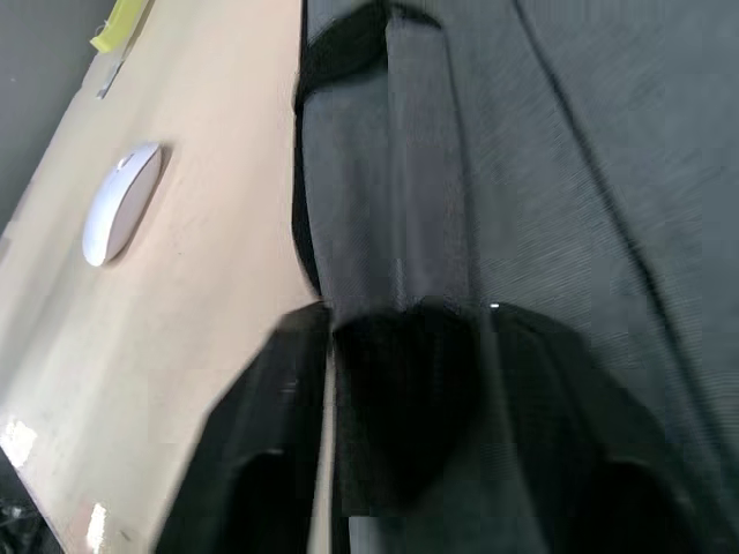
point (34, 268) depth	45 centimeters.
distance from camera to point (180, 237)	28 centimeters.
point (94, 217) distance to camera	35 centimeters.
